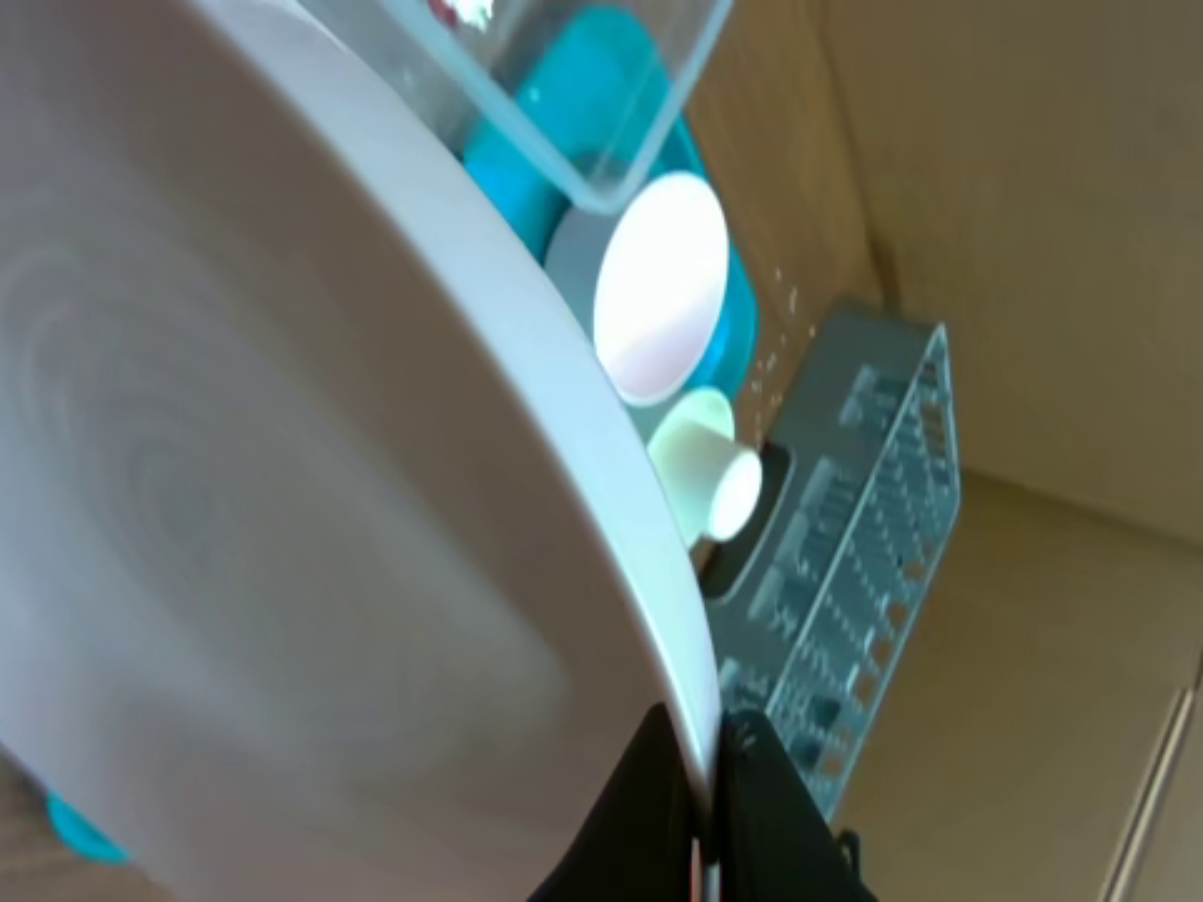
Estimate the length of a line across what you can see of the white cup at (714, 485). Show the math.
Actual size ≈ 9.0 cm
Endpoints: (680, 398), (735, 536)
Apparent size = √((735 − 680)² + (536 − 398)²) = 149 px
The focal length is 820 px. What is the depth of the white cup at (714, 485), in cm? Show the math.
Depth = focal length × actual size ÷ apparent size = 820 × 9.0 ÷ 149 = 49.5 cm
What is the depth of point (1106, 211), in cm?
61.9
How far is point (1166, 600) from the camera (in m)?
1.183
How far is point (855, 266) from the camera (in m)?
0.788
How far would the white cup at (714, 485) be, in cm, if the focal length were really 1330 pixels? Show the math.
Depth = focal length × actual size ÷ apparent size = 1330 × 9.0 ÷ 149 = 80.3 cm
